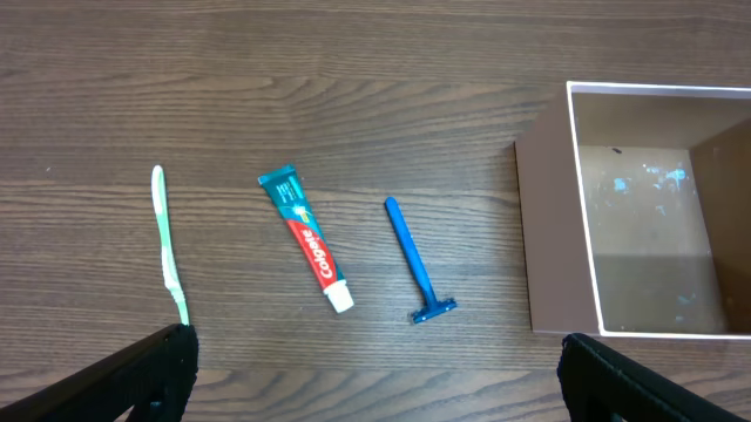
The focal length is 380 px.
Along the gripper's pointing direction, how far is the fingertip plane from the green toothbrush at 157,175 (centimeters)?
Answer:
Roughly 26.0 centimeters ahead of the tips.
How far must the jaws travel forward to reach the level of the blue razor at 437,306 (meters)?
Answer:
Looks like 0.189 meters.
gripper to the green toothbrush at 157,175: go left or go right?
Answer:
left
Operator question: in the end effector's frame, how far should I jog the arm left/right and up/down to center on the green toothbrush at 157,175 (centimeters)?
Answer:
Shift 20.3 centimeters to the left and 5.2 centimeters down.
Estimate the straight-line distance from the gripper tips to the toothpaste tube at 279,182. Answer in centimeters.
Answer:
Distance is 27.8 centimeters.
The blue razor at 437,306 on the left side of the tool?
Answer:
Nope
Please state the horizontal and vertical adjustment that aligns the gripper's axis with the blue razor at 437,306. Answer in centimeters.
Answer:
To center the blue razor at 437,306 on the tool axis, the gripper moves 5.2 centimeters to the right and 14.6 centimeters down.
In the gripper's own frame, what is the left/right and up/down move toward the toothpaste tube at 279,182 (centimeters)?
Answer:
The in-plane displacement from the gripper axis to the toothpaste tube at 279,182 amounts to 8.9 centimeters to the left and 5.8 centimeters down.
